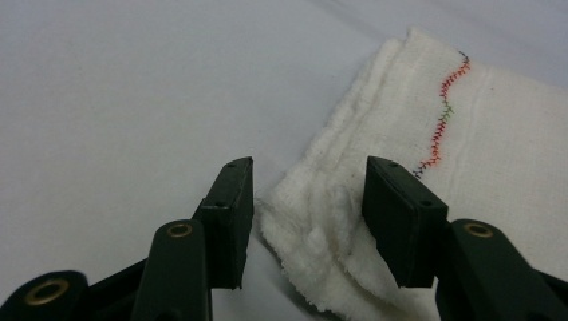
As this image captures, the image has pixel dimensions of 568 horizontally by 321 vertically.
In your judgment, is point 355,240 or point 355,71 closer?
point 355,240

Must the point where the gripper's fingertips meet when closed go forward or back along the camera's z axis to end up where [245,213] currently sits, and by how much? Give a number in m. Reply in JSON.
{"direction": "back", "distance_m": 0.031}

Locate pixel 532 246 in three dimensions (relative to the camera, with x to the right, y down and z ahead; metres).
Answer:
(0.083, 0.029, 0.096)

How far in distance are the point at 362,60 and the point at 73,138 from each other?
0.478ft

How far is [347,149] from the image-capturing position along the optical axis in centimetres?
10.2

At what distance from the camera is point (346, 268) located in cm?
8.3

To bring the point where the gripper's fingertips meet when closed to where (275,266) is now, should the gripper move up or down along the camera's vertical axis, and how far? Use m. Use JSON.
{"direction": "down", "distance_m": 0.032}

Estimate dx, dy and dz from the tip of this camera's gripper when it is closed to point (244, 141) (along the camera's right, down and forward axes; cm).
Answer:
(-2.6, -1.5, 1.7)

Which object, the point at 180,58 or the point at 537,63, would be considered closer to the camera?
the point at 180,58

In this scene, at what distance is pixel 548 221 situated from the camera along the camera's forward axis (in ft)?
0.345

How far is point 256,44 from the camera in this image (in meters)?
0.160

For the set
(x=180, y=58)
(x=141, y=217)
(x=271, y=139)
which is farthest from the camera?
(x=180, y=58)

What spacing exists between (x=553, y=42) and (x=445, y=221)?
19.9cm

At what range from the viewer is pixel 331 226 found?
0.088 meters

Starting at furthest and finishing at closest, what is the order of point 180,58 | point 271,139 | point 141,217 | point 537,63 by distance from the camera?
1. point 537,63
2. point 180,58
3. point 271,139
4. point 141,217

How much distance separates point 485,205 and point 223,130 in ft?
0.349

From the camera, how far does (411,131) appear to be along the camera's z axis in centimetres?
10.6

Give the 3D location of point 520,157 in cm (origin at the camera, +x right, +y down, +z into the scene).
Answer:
(9.6, -0.1, 11.7)

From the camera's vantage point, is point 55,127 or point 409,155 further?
point 55,127

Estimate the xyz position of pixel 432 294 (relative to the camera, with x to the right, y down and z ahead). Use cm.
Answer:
(4.1, 3.8, 8.0)

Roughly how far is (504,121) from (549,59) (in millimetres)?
92

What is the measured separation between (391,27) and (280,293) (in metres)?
0.164

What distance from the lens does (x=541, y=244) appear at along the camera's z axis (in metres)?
0.100

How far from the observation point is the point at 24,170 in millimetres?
114

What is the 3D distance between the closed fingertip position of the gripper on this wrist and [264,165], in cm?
2.1

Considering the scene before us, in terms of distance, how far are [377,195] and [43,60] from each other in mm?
168

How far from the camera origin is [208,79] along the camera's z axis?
14.5cm
